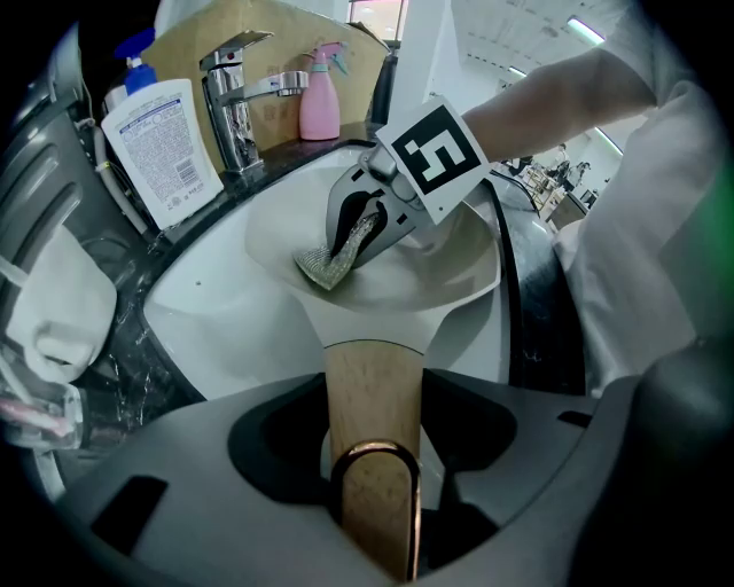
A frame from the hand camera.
z offset the surface at (319, 236) from the surface at (455, 323):
14.2 cm
the surface at (412, 190) distance from viewpoint:
14.6 cm
the surface at (462, 181) observed depth:
11.0 cm
the surface at (509, 263) z distance from camera:
15.3 cm
the surface at (273, 201) depth:
20.0 cm
the surface at (265, 193) depth estimate:
19.4 cm
the surface at (273, 201) to the surface at (462, 181) straight line:
22.1 cm
3D dist the surface at (319, 236) to the surface at (412, 190):
16.7 cm
